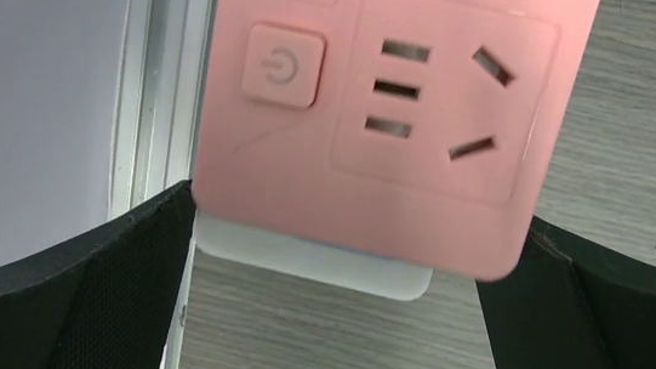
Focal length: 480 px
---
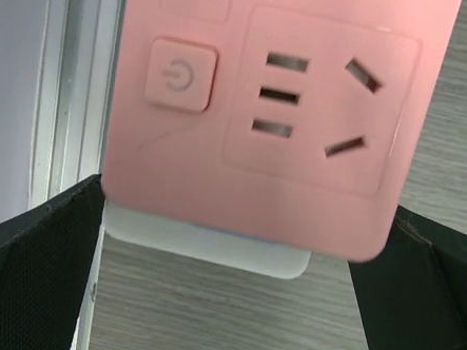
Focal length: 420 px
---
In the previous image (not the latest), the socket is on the right.
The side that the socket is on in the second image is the right.
